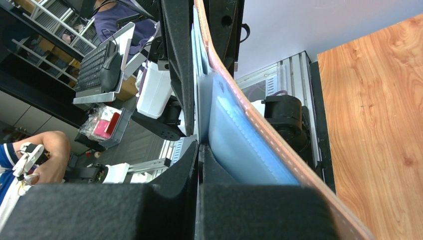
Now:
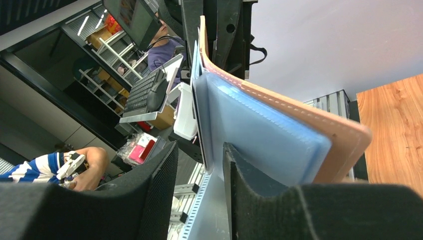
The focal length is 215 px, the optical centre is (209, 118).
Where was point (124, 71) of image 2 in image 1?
[71, 38]
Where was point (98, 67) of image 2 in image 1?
[36, 36]
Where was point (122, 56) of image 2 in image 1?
[65, 21]
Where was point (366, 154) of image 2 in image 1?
[326, 116]
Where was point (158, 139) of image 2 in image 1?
[123, 111]
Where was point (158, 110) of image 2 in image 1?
[115, 90]
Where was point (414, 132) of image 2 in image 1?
[367, 91]
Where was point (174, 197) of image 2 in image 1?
[147, 173]
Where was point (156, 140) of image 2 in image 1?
[121, 112]
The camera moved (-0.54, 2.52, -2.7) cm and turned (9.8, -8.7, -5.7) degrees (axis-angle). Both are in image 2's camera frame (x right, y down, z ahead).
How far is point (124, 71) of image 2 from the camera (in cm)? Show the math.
Match in image 1: (71, 38)
Lens distortion: small
With the camera's turn undone = (71, 38) rotated by (-9.8, 8.7, 5.7) degrees = (124, 72)
Disparity in y = 72 − 71 = 1 px, too small to triangulate
Depth by eye ≈ 429.3 cm
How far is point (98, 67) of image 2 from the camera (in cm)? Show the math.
Match in image 1: (36, 36)
Lens distortion: small
With the camera's turn undone = (36, 36) rotated by (-9.8, 8.7, 5.7) degrees = (97, 69)
Disparity in y = 69 − 67 = 2 px, too small to triangulate
Depth by eye ≈ 429.2 cm
